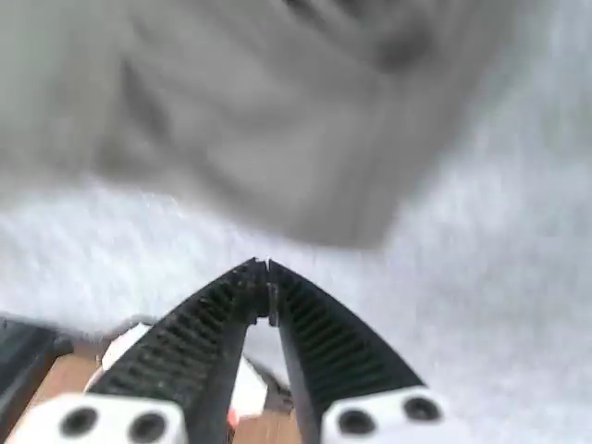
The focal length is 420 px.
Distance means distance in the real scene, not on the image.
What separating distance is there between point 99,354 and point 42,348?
0.120ft

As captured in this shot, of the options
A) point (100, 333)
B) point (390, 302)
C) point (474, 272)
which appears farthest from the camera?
point (100, 333)

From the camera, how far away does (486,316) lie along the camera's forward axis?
181 mm

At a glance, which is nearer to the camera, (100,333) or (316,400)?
(316,400)

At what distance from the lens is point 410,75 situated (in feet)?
0.37

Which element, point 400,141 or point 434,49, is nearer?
point 434,49

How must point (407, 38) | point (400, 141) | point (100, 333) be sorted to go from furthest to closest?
point (100, 333) → point (400, 141) → point (407, 38)

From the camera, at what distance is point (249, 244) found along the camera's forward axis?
180mm

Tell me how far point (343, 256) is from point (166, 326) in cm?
8.9

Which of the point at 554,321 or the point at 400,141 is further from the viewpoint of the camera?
the point at 554,321

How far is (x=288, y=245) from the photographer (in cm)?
17.4

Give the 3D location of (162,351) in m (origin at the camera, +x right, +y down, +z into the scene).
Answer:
(-0.028, 0.029, 0.091)

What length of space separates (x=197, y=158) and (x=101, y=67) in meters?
0.04

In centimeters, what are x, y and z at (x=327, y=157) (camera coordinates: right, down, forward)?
(1.2, -1.9, 13.8)

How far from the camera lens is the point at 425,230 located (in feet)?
0.50

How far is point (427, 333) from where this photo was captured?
0.20 m

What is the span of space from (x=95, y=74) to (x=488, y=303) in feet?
0.56

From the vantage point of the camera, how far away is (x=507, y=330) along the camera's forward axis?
0.605 ft

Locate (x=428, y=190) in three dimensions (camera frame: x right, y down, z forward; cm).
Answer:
(4.6, -0.9, 13.9)

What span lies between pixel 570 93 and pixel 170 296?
193mm

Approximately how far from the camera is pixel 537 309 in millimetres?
171

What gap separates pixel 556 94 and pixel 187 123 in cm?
10.8

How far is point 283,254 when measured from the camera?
18.0cm
